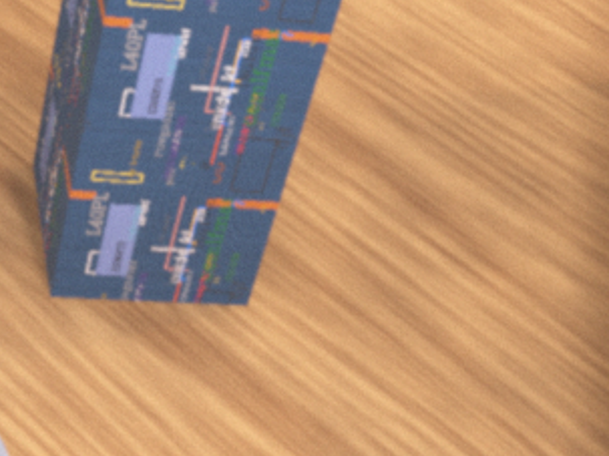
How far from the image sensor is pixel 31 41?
0.672 metres

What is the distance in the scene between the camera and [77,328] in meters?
0.548

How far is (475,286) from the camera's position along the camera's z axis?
61.9cm

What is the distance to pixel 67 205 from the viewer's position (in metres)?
0.532

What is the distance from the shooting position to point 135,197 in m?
0.534

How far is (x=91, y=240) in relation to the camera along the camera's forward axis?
54.2 centimetres

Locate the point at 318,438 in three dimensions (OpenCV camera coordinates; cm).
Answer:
(0.5, 6.9, 53.7)

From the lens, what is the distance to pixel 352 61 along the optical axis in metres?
0.719

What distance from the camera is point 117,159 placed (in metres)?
0.522

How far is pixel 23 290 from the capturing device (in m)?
0.556
